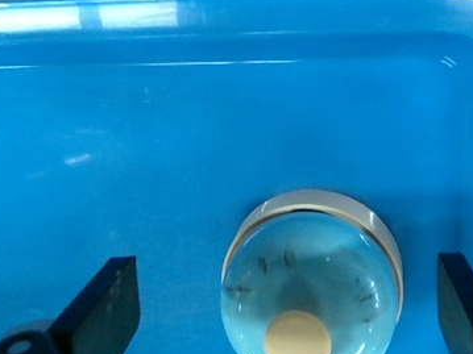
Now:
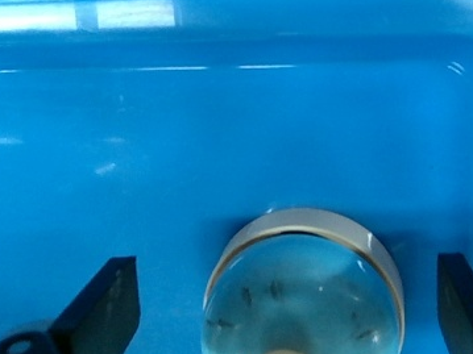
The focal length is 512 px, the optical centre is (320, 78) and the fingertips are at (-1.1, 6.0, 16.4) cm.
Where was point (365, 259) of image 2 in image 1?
[367, 234]
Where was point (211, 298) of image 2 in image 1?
[230, 268]
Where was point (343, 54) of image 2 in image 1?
[345, 50]
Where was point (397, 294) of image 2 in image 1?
[396, 265]
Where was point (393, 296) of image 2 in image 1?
[392, 267]
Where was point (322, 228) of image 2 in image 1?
[328, 206]
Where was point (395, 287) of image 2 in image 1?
[395, 259]
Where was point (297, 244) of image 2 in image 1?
[306, 220]
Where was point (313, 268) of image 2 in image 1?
[321, 241]
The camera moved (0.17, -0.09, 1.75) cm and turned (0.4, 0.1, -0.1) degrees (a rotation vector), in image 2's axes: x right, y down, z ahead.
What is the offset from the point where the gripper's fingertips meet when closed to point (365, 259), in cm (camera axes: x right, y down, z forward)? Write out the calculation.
Match in image 1: (367, 234)
Lens distortion: small
With the camera's turn undone = (367, 234) rotated by (-0.4, -0.1, 0.1) degrees = (366, 238)
Shift in y = 238 − 259 = -21 px
Pixels from centre = 238 − 78 = 160 px
Depth = (focal length × move down − pixels from centre × move ahead) / shift = (512 × (-0.09) − 160 × 1.75) / (-21) = (-46.08 − 280) / (-21) = -326.08 / (-21) = 15.5 cm
Right of the camera = (x − centre x) × depth / focal length = (365 − 320) × 15.5 / 512 = 1.4 cm
Down from the camera = (y − centre y) × depth / focal length = (259 − 78) × 15.5 / 512 = 5.5 cm
From the fingertips = (right, down, depth) − fingertips = (1.4, 5.5, 15.5) − (-1.1, 6.0, 16.4) = (2.5, -0.5, -0.9) cm
Between the fingers? maybe
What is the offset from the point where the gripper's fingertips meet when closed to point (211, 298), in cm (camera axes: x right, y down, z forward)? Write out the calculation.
Match in image 1: (230, 268)
Lens distortion: small
With the camera's turn undone = (230, 268) rotated by (-0.4, -0.1, 0.1) degrees = (229, 272)
Shift in y = 272 − 298 = -26 px
Pixels from centre = 272 − 78 = 194 px
Depth = (focal length × move down − pixels from centre × move ahead) / shift = (512 × (-0.09) − 194 × 1.75) / (-26) = (-46.08 − 339.5) / (-26) = -385.58 / (-26) = 14.8 cm
Right of the camera = (x − centre x) × depth / focal length = (211 − 320) × 14.8 / 512 = -3.2 cm
Down from the camera = (y − centre y) × depth / focal length = (298 − 78) × 14.8 / 512 = 6.4 cm
From the fingertips = (right, down, depth) − fingertips = (-3.2, 6.4, 14.8) − (-1.1, 6.0, 16.4) = (-2.1, 0.4, -1.6) cm
Between the fingers? maybe
